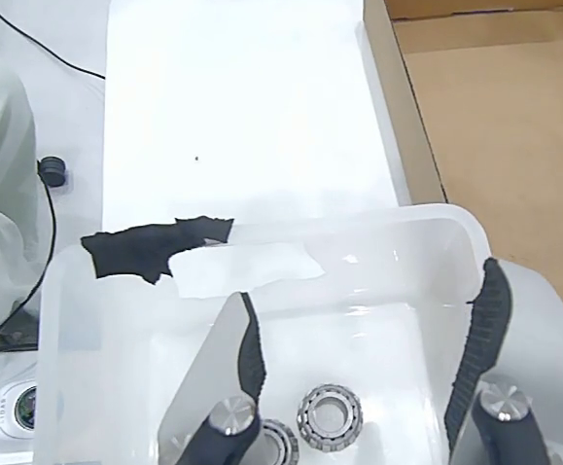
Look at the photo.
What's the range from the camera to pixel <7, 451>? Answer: around 49.6 centimetres
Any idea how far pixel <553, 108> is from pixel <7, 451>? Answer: around 61.3 centimetres
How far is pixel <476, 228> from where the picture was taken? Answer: around 20.3 centimetres
